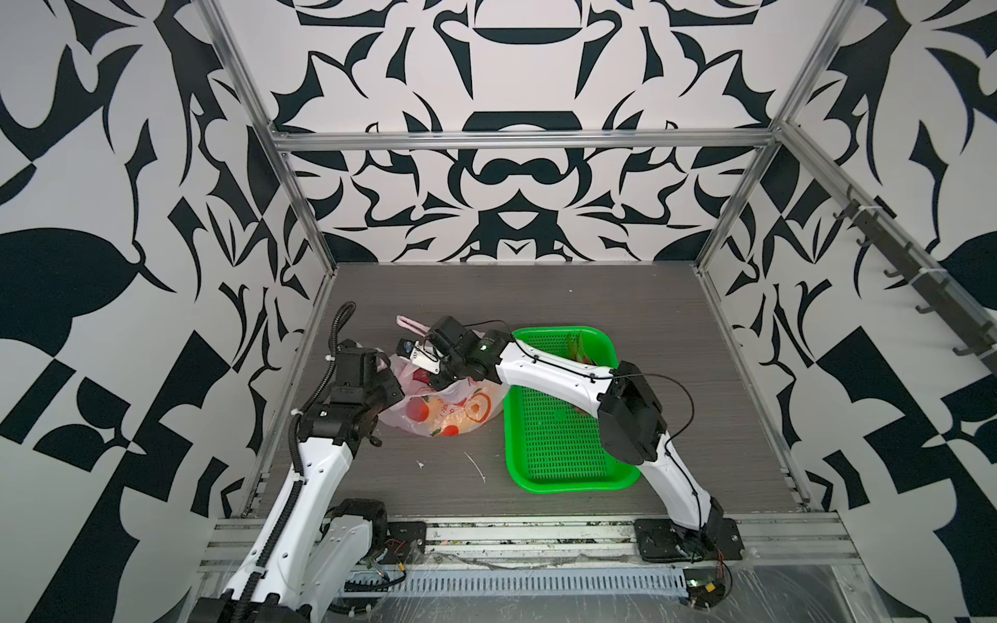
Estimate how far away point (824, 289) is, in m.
0.82
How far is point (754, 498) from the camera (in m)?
0.82
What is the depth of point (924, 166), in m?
0.63
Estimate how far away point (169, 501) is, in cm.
66.2
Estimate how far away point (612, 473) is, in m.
0.84
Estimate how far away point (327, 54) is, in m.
0.83
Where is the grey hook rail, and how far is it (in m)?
(941, 298), 0.560 m
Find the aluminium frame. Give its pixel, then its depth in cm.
(800, 536), 77.9 cm
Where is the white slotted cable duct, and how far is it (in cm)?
(411, 581), 71.7 cm
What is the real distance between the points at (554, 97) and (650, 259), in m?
0.62
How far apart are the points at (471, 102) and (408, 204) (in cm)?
34.8
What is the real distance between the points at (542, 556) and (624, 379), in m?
0.43
